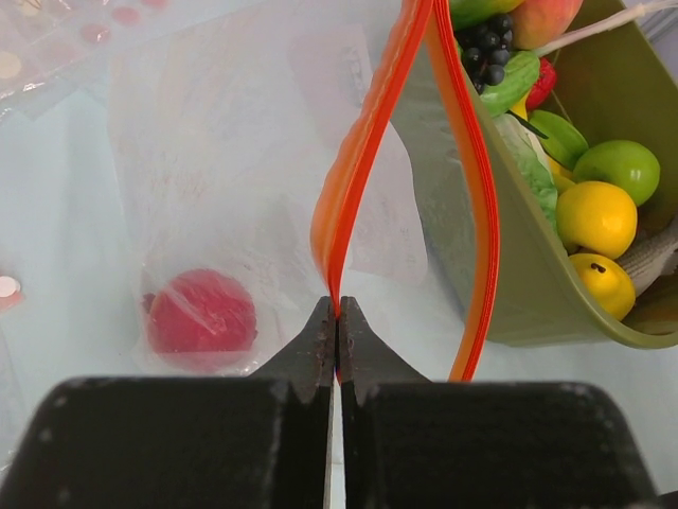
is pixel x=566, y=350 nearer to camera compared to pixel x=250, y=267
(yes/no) no
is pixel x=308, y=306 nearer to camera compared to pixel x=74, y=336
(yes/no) no
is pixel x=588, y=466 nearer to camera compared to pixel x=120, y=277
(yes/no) yes
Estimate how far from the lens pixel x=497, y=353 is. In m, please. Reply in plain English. It's roughly 0.446 m from the lens.
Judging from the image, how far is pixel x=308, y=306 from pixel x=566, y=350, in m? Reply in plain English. It comes to 0.313 m.
